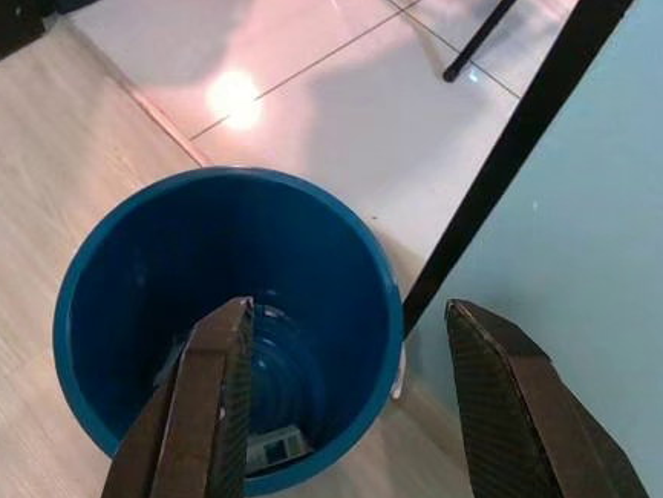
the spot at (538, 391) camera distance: 3.2 inches.
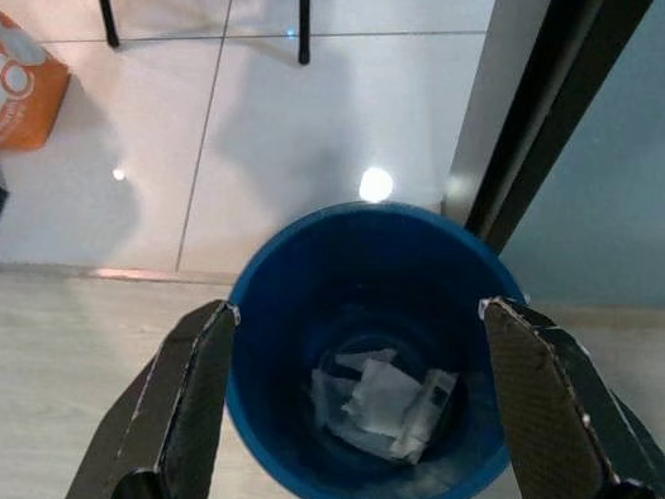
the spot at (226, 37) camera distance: 39.5 inches.
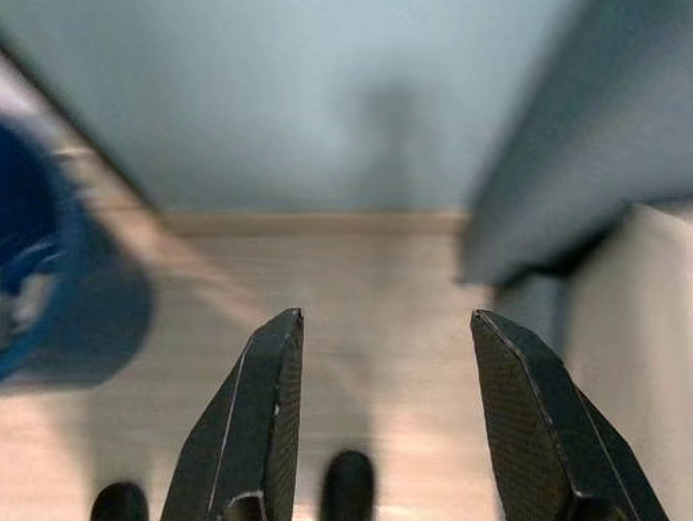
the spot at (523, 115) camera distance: 18.0 inches.
